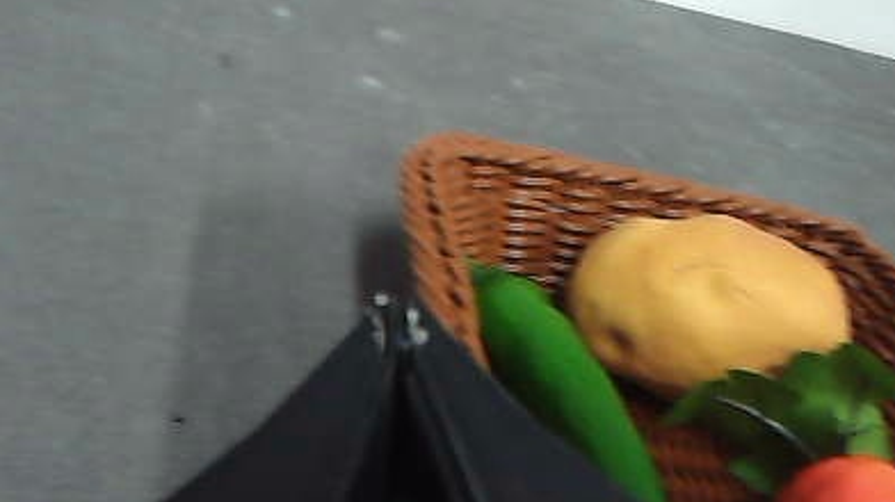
Give me the in-plane correction for aiming the gripper at the green vegetable. I need it in mm. Use a full sentence.
Aligning the claw with the green vegetable in the end effector's frame takes 49 mm right and 105 mm down.
From the jaws, how far left or right is the carrot? I need it in mm. Use a full sentence.
Lining my fingers up with the carrot takes a sideways move of 124 mm right.
By how much should the gripper move forward to bring its tips level with the green vegetable? I need it in mm. Use a full sentence.
Counting only the direction the gripper points, the green vegetable is ahead of the jaw tips by 146 mm.
Up or down relative to the camera picture to get the arm pointing at the carrot? Use a full sentence.
From the wrist cam's viewpoint, getting the tool on the carrot means going down.
How far past the fingertips, in the pointing direction, is the carrot? I need it in mm. Use a full sentence.
The fingertips would draw even with the carrot after a forward move of 115 mm.
